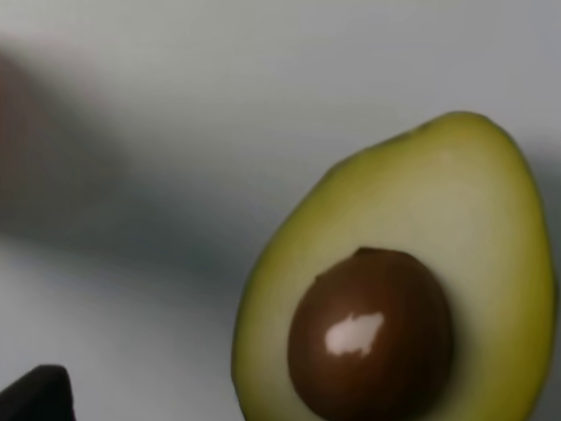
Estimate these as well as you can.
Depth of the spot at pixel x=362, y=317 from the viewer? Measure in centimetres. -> The camera sees the spot at pixel x=362, y=317 at a depth of 13.0 cm.
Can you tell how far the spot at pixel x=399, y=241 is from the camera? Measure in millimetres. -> From the lens, the spot at pixel x=399, y=241 is about 141 mm away.
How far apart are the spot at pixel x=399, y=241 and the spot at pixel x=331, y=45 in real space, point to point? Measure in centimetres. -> Straight-line distance, the spot at pixel x=399, y=241 to the spot at pixel x=331, y=45: 5.7 cm.
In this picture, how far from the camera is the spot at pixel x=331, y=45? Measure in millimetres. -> From the viewpoint of this photo, the spot at pixel x=331, y=45 is 166 mm away.
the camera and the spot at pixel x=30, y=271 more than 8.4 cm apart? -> yes
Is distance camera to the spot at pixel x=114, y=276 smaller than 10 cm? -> no
